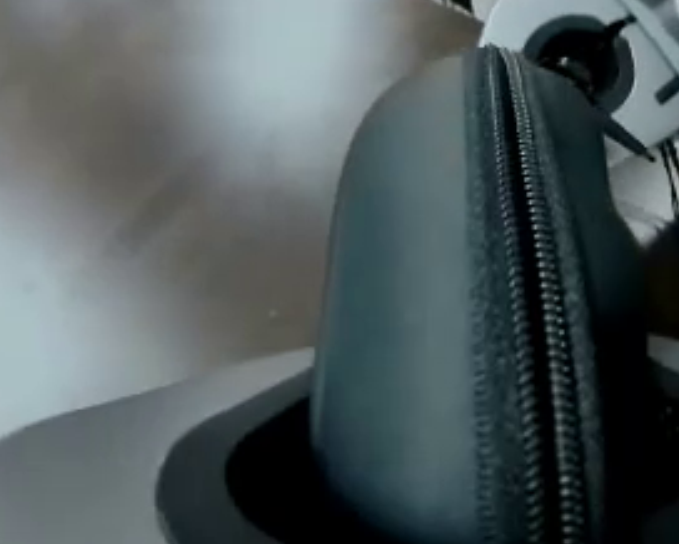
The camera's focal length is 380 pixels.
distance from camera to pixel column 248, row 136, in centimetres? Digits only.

27.7

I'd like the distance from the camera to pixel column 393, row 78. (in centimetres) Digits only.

31.2

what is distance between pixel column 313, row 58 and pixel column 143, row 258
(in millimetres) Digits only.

220

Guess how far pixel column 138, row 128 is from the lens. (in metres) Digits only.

0.274

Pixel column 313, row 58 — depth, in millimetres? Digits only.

317

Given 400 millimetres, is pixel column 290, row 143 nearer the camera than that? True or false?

true

